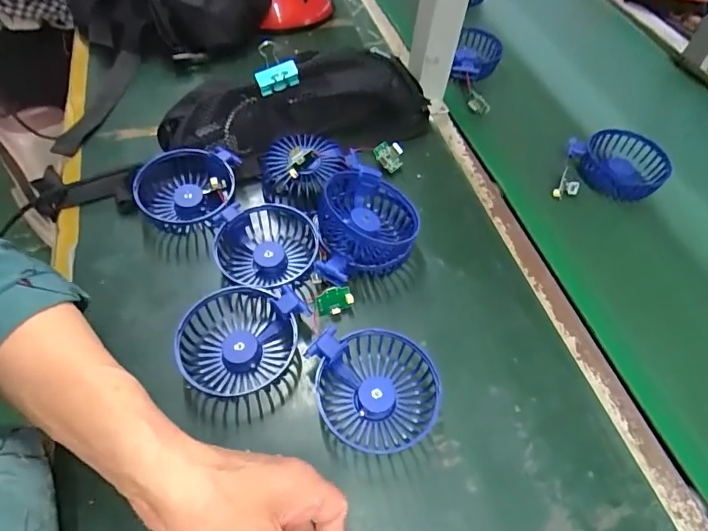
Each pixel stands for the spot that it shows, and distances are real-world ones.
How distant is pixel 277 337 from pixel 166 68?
0.41 metres

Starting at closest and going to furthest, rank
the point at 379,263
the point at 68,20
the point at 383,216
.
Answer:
the point at 379,263 → the point at 383,216 → the point at 68,20

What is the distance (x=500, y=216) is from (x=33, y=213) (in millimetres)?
454

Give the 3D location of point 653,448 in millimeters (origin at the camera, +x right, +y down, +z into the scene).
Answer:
(225, 137, 339)

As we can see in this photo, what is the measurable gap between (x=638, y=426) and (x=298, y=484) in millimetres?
265

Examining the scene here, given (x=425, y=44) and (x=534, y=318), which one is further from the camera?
(x=425, y=44)

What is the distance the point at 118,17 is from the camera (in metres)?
0.55

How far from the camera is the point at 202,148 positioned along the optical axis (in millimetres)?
449

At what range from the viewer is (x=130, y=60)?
568 millimetres

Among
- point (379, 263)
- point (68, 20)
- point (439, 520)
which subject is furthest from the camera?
point (68, 20)

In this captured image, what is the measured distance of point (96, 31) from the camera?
547 mm

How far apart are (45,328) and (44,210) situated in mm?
210

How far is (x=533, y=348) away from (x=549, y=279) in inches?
2.96

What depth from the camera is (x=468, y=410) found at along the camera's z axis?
348mm

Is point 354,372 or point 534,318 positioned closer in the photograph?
point 354,372

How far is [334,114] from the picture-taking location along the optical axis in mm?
493

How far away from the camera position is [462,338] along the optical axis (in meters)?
0.39

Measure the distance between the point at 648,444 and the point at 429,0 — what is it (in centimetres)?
44.9

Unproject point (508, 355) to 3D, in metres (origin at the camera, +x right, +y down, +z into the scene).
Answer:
(0.131, 0.077, 0.383)

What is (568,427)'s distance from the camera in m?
0.34

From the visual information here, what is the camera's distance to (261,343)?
14.54 inches

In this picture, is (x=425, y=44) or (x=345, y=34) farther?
(x=345, y=34)

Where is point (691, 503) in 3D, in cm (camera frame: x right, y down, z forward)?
(23.9, 16.8, 32.0)
